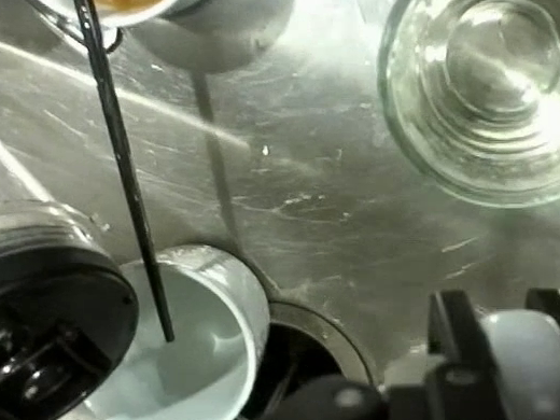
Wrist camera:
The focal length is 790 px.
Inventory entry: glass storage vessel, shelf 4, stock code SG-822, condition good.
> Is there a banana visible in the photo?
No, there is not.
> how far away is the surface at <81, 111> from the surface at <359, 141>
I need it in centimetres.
14.3
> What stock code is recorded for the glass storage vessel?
SG-822
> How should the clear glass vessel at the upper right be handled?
Gently, with a secure grip.
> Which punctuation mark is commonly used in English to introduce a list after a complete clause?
The colon.
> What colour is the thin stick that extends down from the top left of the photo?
The thin stick is black.
